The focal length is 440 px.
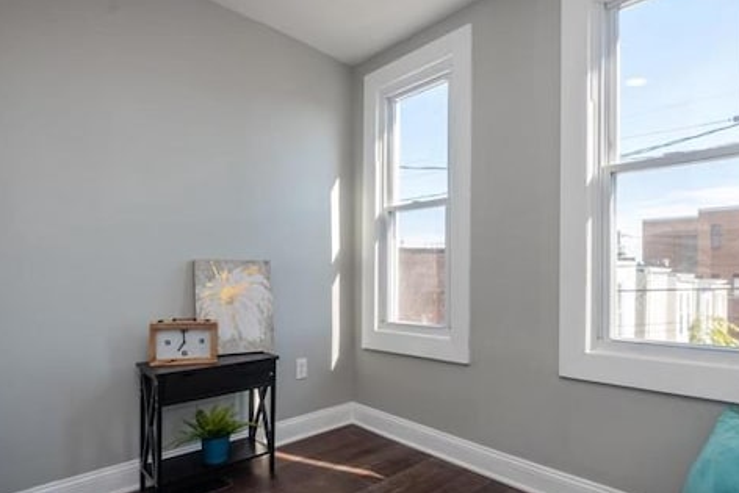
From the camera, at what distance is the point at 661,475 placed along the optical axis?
179 centimetres

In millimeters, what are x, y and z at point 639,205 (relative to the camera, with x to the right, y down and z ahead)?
(1226, -180, 2018)

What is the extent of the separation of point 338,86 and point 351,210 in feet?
2.95

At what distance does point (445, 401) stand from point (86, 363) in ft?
6.29

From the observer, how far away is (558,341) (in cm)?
213

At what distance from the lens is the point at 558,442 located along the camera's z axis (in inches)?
83.3

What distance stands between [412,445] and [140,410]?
62.6 inches

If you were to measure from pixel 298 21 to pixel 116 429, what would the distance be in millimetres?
2529

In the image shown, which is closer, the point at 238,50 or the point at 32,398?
the point at 32,398

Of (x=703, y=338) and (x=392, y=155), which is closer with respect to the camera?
(x=703, y=338)

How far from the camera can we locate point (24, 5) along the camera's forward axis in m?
2.01

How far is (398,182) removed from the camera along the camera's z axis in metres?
3.17

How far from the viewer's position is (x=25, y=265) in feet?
6.39

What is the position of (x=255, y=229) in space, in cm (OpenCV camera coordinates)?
(-70, -10, 275)

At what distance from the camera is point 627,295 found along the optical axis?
2023 millimetres

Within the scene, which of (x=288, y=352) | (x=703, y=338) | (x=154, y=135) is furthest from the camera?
(x=288, y=352)

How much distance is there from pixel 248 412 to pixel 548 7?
2.74 m

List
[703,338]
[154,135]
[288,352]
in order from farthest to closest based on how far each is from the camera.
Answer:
[288,352] > [154,135] > [703,338]

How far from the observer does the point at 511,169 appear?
7.81 ft

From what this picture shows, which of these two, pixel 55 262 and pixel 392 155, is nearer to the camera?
pixel 55 262

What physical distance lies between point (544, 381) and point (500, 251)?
0.70 meters

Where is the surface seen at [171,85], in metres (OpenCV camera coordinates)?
(-1.06, -0.86, 2.44)

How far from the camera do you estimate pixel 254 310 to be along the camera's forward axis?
2643 mm
